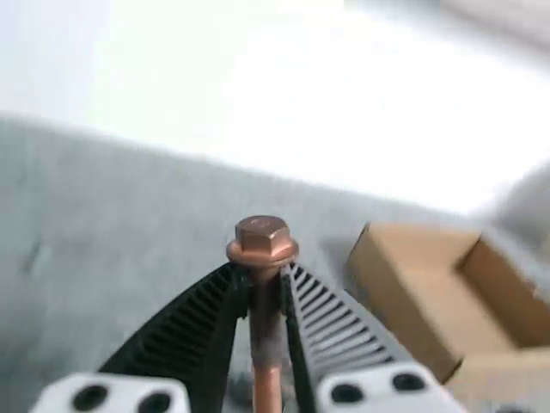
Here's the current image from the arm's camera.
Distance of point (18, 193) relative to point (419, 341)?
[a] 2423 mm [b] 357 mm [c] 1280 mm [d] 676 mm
b
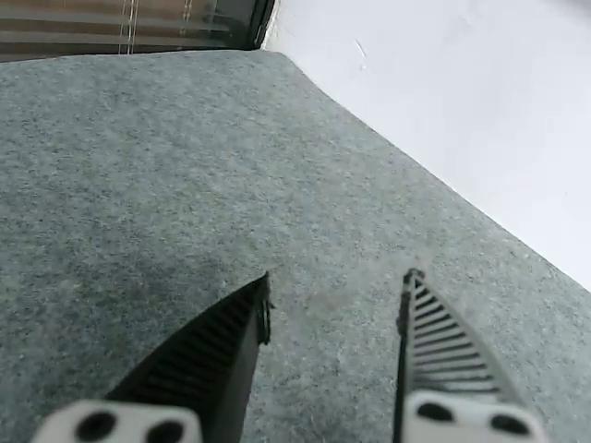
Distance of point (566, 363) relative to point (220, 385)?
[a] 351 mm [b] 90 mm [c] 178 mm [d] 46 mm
a
